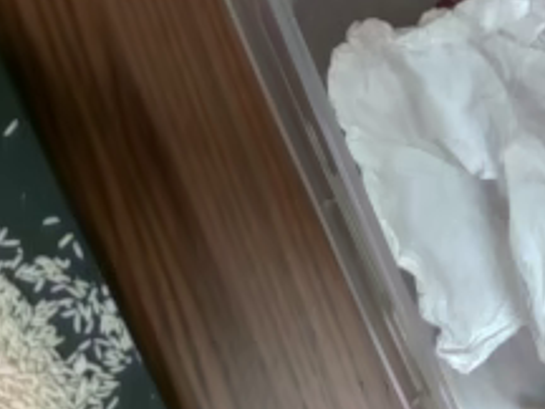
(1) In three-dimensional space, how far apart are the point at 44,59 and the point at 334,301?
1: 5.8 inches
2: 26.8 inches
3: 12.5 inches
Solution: 1
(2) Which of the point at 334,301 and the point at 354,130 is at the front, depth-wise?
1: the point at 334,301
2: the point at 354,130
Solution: 2
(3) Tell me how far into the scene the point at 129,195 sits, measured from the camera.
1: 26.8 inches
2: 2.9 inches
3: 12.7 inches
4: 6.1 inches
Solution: 3
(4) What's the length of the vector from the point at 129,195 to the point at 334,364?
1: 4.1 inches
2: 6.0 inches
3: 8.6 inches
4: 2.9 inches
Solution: 1
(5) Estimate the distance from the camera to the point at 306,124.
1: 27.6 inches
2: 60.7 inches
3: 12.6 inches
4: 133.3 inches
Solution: 3
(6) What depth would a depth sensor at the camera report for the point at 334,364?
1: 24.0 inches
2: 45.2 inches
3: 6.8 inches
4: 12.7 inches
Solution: 4
